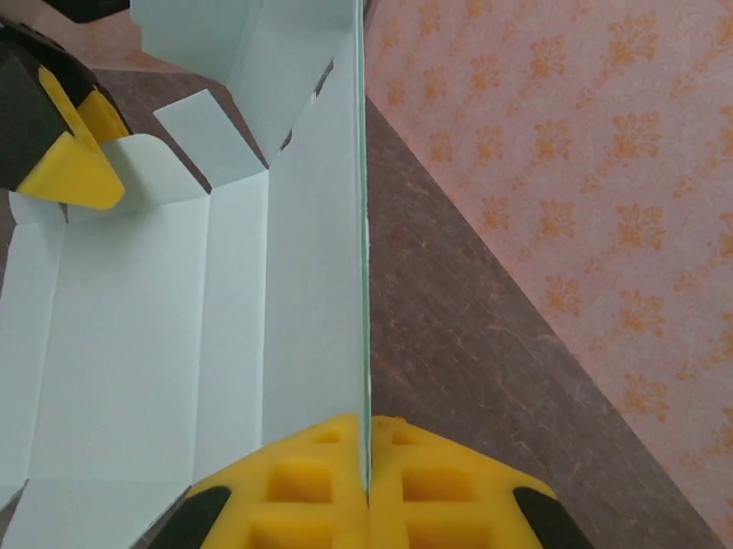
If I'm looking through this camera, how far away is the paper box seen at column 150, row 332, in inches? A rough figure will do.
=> 8 in
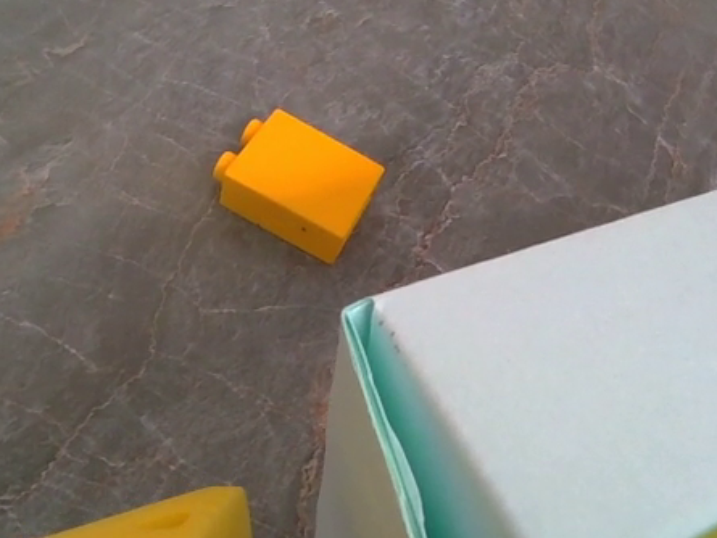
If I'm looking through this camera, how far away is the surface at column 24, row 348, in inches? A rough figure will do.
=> 6 in
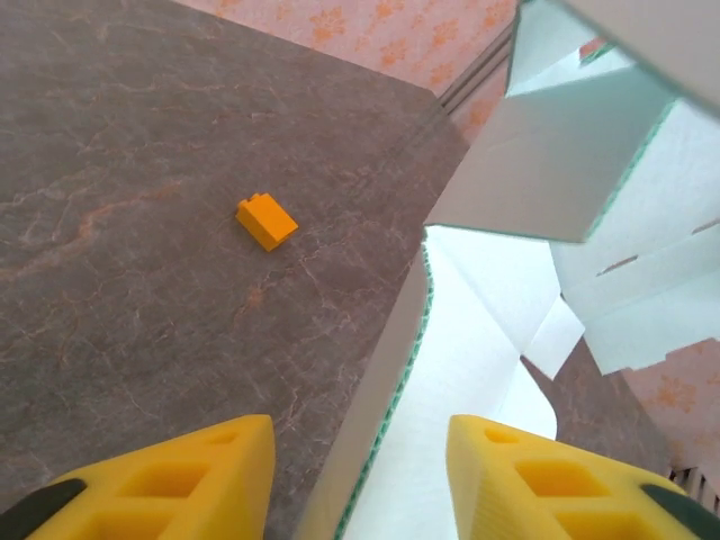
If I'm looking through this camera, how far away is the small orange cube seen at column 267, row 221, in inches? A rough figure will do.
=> 14 in
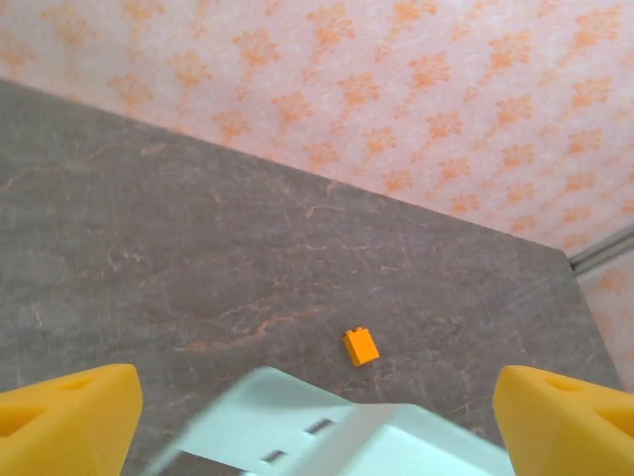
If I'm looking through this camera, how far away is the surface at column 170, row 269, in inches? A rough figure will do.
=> 18 in
